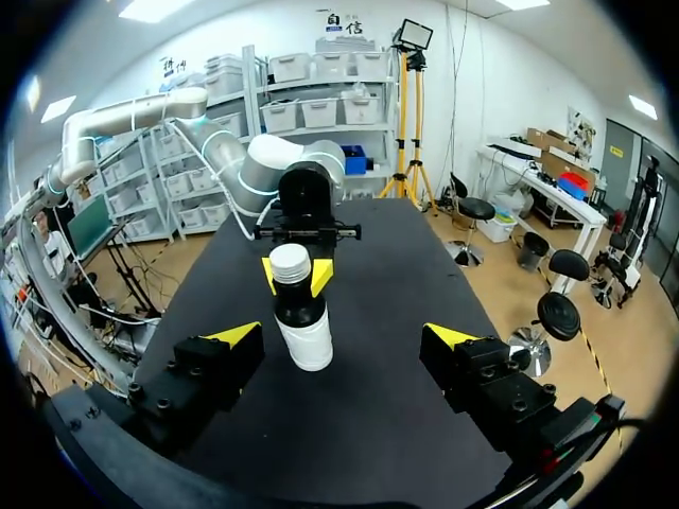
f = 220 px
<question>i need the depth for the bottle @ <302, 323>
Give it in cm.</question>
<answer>Approximately 22.8 cm.</answer>
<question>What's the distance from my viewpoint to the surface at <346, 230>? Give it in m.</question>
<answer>Approximately 0.289 m.</answer>
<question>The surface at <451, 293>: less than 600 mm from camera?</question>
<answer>Yes.</answer>
